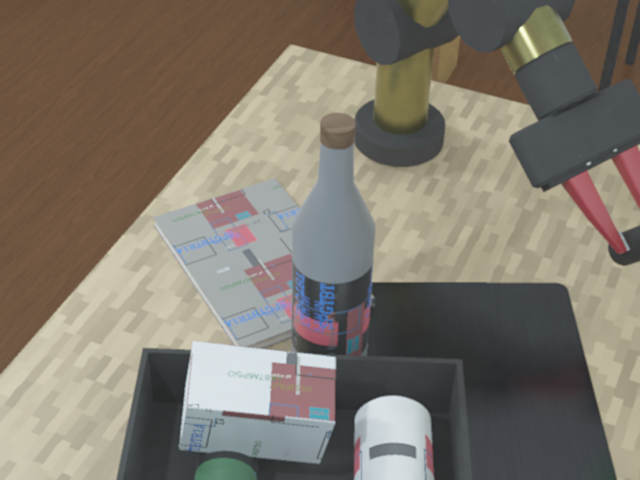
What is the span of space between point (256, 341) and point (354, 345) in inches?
4.66

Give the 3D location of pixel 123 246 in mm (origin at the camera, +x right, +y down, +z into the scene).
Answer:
(-223, 7, 1279)

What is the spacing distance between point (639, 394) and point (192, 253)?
49.7 cm

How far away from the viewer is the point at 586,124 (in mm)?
1130

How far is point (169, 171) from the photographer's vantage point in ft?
9.233

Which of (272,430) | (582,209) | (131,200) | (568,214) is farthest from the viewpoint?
(131,200)

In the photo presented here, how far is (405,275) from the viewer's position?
1253mm

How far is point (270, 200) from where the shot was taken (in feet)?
4.344

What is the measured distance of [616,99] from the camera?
1.144 metres

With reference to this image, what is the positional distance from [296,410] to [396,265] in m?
0.349

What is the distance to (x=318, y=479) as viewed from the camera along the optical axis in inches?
40.92

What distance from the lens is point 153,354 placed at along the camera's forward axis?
105.8cm

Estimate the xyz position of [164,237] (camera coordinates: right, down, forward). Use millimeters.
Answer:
(-177, -3, 1284)

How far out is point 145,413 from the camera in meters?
1.056

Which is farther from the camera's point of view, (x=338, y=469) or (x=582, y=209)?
(x=582, y=209)

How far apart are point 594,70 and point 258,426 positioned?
2474mm

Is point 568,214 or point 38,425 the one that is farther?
point 568,214
